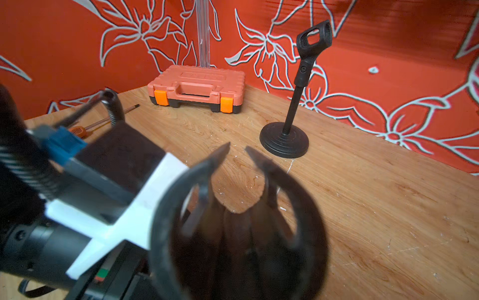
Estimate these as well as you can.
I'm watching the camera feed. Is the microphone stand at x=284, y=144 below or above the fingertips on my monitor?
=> Above
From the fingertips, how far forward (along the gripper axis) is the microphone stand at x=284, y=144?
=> 273 millimeters
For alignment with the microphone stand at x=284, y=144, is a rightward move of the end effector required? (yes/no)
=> Yes
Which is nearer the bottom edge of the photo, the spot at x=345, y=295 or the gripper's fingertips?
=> The spot at x=345, y=295
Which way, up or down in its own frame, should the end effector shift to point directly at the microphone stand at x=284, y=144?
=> Down
